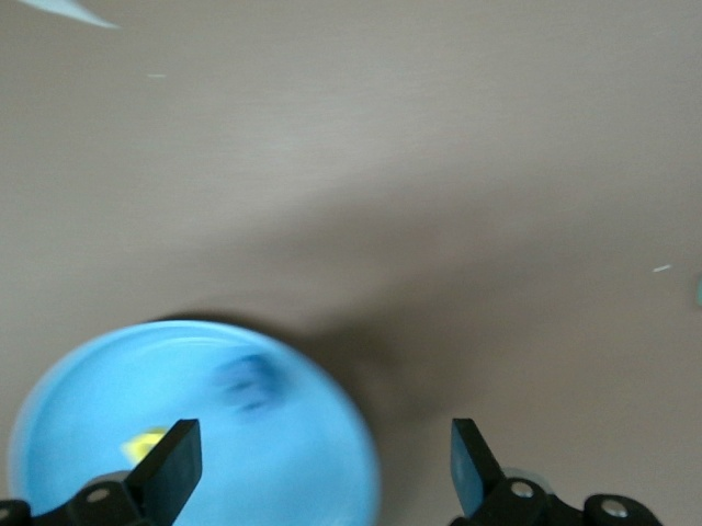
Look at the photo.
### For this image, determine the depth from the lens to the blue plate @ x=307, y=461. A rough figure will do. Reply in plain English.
254 millimetres from the camera.

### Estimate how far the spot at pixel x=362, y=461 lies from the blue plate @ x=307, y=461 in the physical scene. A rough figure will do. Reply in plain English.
Around 36 millimetres.

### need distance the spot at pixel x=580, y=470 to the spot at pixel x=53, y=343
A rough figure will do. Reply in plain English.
approx 332 millimetres

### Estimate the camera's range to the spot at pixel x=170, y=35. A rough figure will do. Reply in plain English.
Around 215 millimetres.

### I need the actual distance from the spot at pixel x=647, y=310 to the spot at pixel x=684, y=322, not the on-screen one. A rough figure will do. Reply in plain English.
I'd say 25 millimetres.

